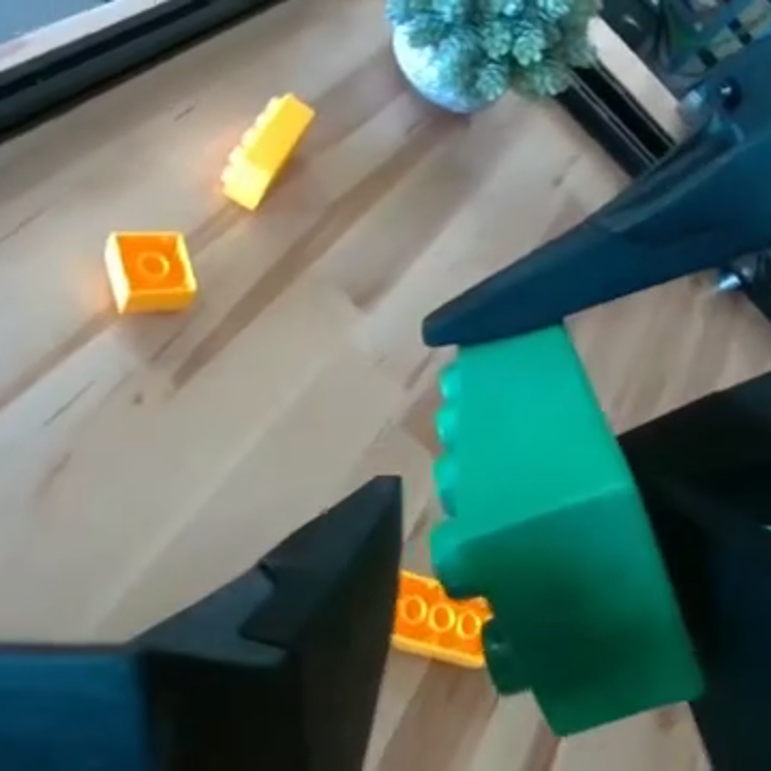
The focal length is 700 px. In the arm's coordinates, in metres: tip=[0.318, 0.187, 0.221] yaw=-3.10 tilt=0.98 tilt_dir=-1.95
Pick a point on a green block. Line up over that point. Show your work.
Green block: at (542, 545)
Where the gripper would land: (196, 681)
Offset right in the image ≈ -0.014 m (measured in the arm's xy plane; from this camera angle, the point appears right of the landing spot)
Offset up in the image ≈ -0.012 m (measured in the arm's xy plane; from this camera angle, the point appears above the landing spot)
Image right, in the arm's axes = (cos(yaw), sin(yaw)) = (cos(-3.10), sin(-3.10)) = (-0.999, -0.042)
Image up, in the arm's axes = (-sin(yaw), cos(yaw)) = (0.042, -0.999)
Move = offset right × image right + offset up × image up = -0.014 × (-0.999, -0.042) + (-0.012) × (0.042, -0.999) = (0.013, 0.013) m
Target = tip + move = (0.318, 0.187) + (0.013, 0.013) = (0.331, 0.200) m
Distance to move = √(0.013² + 0.013²) = 0.018 m
Lined up already (within 0.02 m)? 0.018 < 0.02, so yes
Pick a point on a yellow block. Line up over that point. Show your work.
Yellow block: at (148, 264)
Where the gripper would land: (196, 681)
Offset right in the image ≈ -0.061 m
Offset up in the image ≈ 0.180 m
Image right, in the arm's axes = (cos(yaw), sin(yaw)) = (cos(-3.10), sin(-3.10)) = (-0.999, -0.042)
Image up, in the arm's axes = (-sin(yaw), cos(yaw)) = (0.042, -0.999)
Move = offset right × image right + offset up × image up = -0.061 × (-0.999, -0.042) + 0.180 × (0.042, -0.999) = (0.068, -0.177) m
Target = tip + move = (0.318, 0.187) + (0.068, -0.177) = (0.386, 0.010) m
Distance to move = √(0.068² + (-0.177)²) = 0.190 m
Lined up already (within 0.02 m)? 0.190 ≥ 0.02, so no
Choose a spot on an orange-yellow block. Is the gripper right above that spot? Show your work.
Orange-yellow block: at (273, 138)
Where the gripper would land: (196, 681)
Offset right in the image ≈ -0.018 m (measured in the arm's xy plane; from this camera angle, the point appears right of the landing spot)
Offset up in the image ≈ 0.281 m
Image right, in the arm's axes = (cos(yaw), sin(yaw)) = (cos(-3.10), sin(-3.10)) = (-0.999, -0.042)
Image up, in the arm's axes = (-sin(yaw), cos(yaw)) = (0.042, -0.999)
Move = offset right × image right + offset up × image up = -0.018 × (-0.999, -0.042) + 0.281 × (0.042, -0.999) = (0.030, -0.280) m
Target = tip + move = (0.318, 0.187) + (0.030, -0.280) = (0.348, -0.093) m
Distance to move = √(0.030² + (-0.280)²) = 0.282 m
Lined up (within 0.02 m)? 0.282 ≥ 0.02, so no
